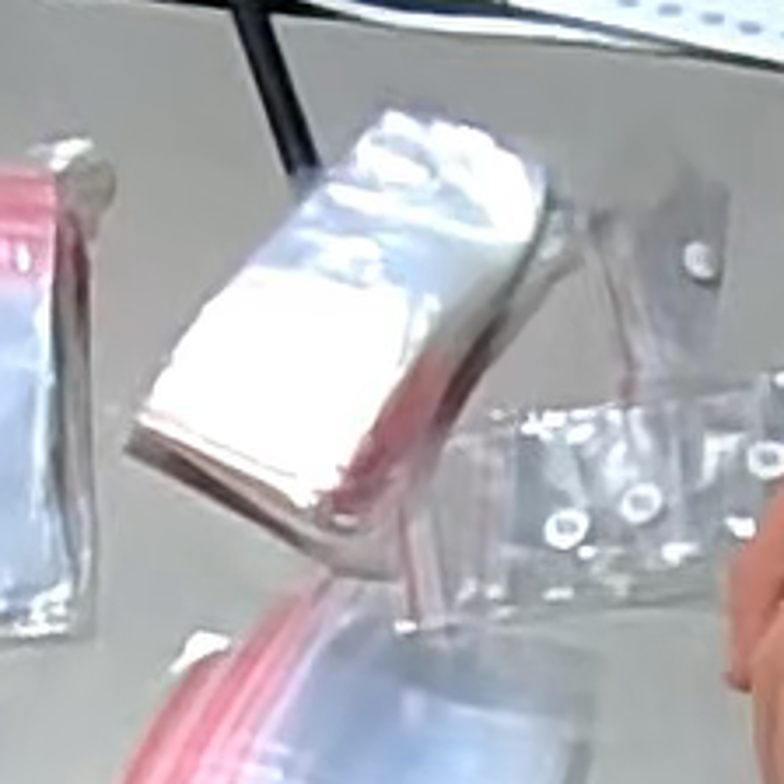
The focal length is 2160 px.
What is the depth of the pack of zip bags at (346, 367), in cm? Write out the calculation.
Endpoints: (482, 128), (237, 515)
Real size: about 11.3 cm
Size in pixels = sqrt((482 - 237)^2 + (515 - 128)^2) = 458 px
Depth = focal length * real size / size in pixels = 2160 * 11.3 / 458 = 53.3 cm
